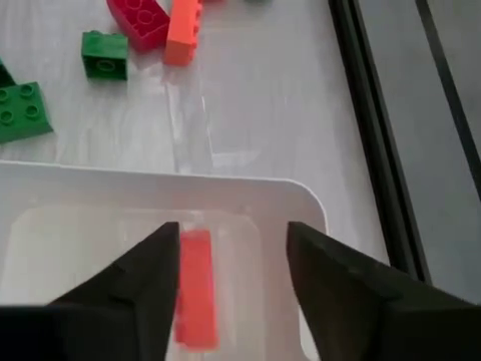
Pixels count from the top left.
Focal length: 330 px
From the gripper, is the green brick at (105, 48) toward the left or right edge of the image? left
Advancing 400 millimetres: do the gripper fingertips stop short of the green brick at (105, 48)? no
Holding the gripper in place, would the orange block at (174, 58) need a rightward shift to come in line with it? yes
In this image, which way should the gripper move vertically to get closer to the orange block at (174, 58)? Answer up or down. up
